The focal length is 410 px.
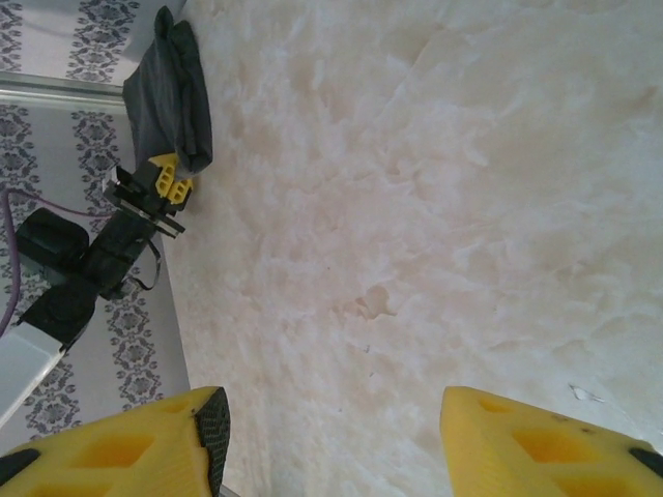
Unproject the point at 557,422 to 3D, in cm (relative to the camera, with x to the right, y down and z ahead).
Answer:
(4.0, 3.0, 7.1)

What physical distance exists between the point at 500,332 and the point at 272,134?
11.58 inches

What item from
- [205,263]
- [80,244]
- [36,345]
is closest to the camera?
[36,345]

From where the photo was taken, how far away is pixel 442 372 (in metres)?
0.29

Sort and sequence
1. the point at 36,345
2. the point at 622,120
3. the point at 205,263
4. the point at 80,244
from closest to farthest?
the point at 622,120, the point at 36,345, the point at 80,244, the point at 205,263

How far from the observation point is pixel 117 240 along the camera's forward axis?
19.51 inches

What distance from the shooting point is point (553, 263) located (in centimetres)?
22.6

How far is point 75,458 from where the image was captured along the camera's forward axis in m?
0.06

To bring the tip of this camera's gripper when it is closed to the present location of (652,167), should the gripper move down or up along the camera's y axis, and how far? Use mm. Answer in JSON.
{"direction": "up", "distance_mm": 75}

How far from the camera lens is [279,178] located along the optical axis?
1.391ft

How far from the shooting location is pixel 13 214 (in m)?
0.66

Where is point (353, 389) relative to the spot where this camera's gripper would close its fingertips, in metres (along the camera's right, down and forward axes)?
(0.020, 0.091, 0.283)

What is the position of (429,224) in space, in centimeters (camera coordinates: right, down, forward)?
(6.9, -2.0, 28.7)

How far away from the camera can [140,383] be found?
0.73 metres

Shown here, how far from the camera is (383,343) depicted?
33.8 cm

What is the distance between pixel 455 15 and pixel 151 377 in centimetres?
74.3

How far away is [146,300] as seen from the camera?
0.76 meters

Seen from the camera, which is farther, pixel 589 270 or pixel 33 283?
pixel 33 283

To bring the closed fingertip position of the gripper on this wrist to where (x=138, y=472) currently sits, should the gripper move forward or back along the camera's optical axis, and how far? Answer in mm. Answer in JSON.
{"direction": "back", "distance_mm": 35}

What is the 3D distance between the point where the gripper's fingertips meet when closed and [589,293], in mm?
183

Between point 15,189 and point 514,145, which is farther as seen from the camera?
point 15,189

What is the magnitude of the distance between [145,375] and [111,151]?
42.5cm

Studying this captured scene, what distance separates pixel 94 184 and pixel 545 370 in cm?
78.0

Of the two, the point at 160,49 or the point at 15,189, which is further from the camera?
the point at 15,189

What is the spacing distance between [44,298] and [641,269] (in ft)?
1.75

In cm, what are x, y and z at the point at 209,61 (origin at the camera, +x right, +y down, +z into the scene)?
(-15.4, -24.1, 51.0)

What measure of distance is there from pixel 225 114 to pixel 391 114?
27.1cm
